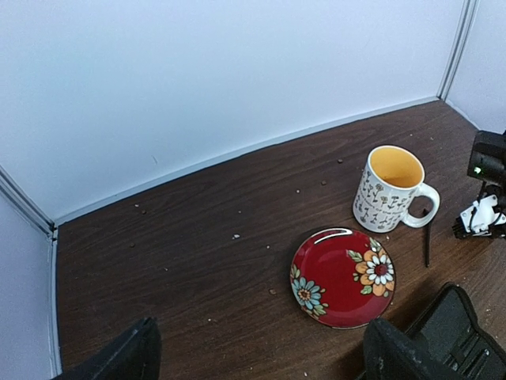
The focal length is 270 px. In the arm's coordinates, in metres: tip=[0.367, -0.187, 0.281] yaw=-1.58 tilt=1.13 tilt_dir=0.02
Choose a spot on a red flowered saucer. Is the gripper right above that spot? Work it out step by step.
Red flowered saucer: pixel (341, 271)
Where the gripper would land: (276, 371)
Gap right in the picture ≈ 0.101 m
Gap up in the picture ≈ 0.139 m
Picture right, in the arm's axes = (cos(yaw), sin(yaw)) = (cos(-1.58), sin(-1.58)) = (-0.009, -1.000)
Picture up, in the arm's axes = (-sin(yaw), cos(yaw)) = (1.000, -0.009)
Move = gap right * picture right + gap up * picture up = 0.101 * (-0.009, -1.000) + 0.139 * (1.000, -0.009) = (0.138, -0.102) m
New position = tip + move = (0.367, -0.187) + (0.138, -0.102) = (0.505, -0.289) m
Length of the move = sqrt(0.138^2 + (-0.102)^2) = 0.172 m
Lined up (within 0.02 m)? 0.172 >= 0.02, so no
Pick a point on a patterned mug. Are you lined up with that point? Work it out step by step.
Patterned mug: pixel (394, 173)
Where the gripper would land: (276, 371)
Gap right in the picture ≈ 0.197 m
Gap up in the picture ≈ 0.259 m
Picture right, in the arm's axes = (cos(yaw), sin(yaw)) = (cos(-1.58), sin(-1.58)) = (-0.009, -1.000)
Picture up, in the arm's axes = (-sin(yaw), cos(yaw)) = (1.000, -0.009)
Move = gap right * picture right + gap up * picture up = 0.197 * (-0.009, -1.000) + 0.259 * (1.000, -0.009) = (0.257, -0.199) m
New position = tip + move = (0.367, -0.187) + (0.257, -0.199) = (0.624, -0.386) m
Length of the move = sqrt(0.257^2 + (-0.199)^2) = 0.325 m
Lined up (within 0.02 m)? 0.325 >= 0.02, so no
